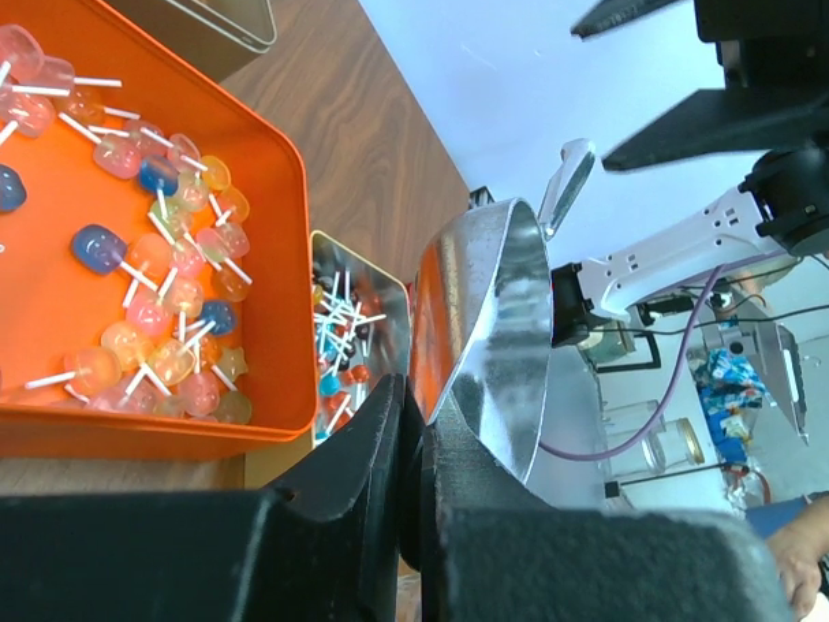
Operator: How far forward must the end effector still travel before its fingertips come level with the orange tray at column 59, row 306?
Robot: about 7.1 centimetres
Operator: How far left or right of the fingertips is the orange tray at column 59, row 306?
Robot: left: 16.1 centimetres
